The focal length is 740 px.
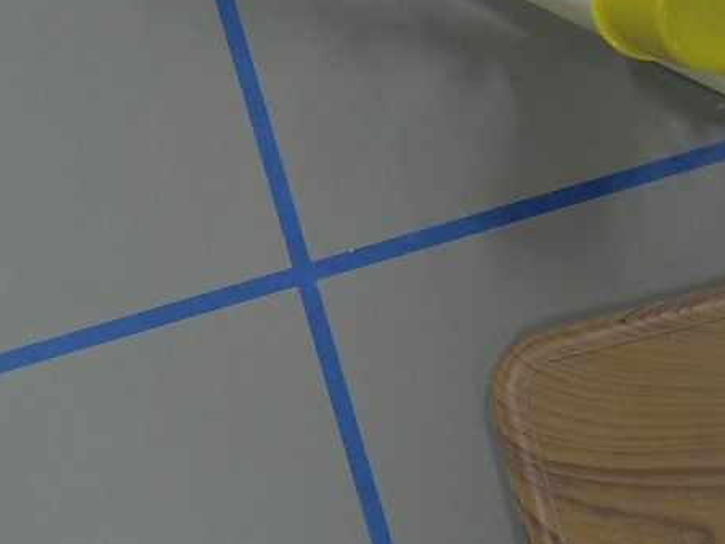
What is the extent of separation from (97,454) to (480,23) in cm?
30.3

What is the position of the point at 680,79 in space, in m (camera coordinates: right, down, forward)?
(0.170, -0.103, 0.412)

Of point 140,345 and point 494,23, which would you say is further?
point 494,23

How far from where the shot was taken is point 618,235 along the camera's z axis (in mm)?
402

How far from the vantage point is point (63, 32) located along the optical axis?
0.387 metres

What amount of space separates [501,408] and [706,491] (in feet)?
0.352

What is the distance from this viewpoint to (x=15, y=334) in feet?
1.219

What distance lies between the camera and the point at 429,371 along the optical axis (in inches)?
15.28

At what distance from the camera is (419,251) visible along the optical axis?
393 mm

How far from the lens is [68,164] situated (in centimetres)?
38.1

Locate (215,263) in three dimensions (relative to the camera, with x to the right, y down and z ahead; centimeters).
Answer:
(-7.6, -0.4, 38.3)

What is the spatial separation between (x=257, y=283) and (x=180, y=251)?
4.4cm

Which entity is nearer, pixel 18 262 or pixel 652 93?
pixel 18 262

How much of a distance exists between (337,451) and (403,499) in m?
0.041

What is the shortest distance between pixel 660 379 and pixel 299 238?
0.637ft

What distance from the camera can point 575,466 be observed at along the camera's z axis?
14.79 inches

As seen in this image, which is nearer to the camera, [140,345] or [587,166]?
[140,345]

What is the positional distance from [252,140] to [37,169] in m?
0.114

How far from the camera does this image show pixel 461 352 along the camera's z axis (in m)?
0.390

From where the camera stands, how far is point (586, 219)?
0.402 m

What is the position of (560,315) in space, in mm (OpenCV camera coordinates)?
(102, 23, 396)
